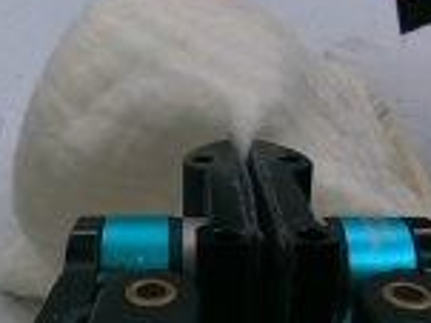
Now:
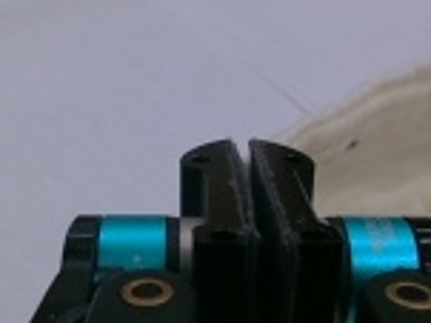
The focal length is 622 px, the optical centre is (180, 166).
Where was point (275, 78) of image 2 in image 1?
out of view
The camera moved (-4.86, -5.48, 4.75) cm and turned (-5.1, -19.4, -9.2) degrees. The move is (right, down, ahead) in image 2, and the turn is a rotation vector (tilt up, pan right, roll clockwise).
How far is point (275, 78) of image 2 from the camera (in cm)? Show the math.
Same point in image 1: out of view, so can't triangulate
Depth ≈ 24.6 cm
